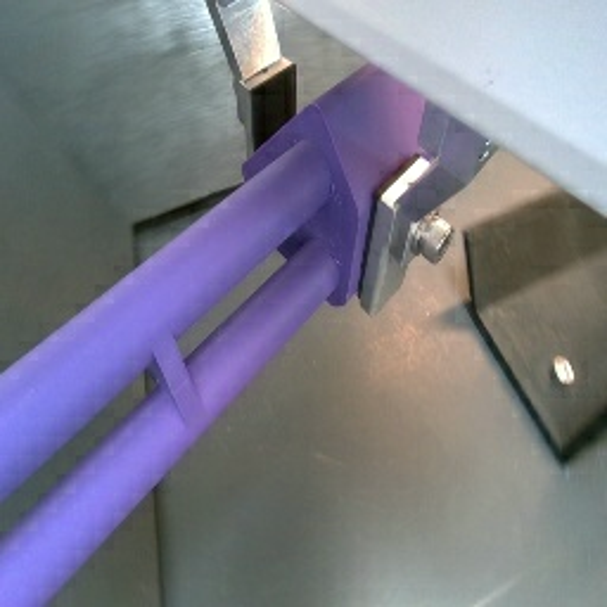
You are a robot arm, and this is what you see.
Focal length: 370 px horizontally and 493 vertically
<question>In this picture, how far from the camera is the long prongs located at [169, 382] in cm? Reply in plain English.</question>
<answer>Estimated at 9.2 cm.</answer>
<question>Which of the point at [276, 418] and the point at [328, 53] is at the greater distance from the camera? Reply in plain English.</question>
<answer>The point at [328, 53] sits farther back.</answer>
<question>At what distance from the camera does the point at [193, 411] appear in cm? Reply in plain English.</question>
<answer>Around 9.9 cm.</answer>
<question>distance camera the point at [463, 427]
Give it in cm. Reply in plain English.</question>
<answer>Estimated at 20.7 cm.</answer>
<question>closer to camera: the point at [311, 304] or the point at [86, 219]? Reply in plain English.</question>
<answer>The closer one is the point at [311, 304].</answer>
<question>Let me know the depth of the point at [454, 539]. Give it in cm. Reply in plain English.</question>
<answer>Looks like 18.2 cm.</answer>
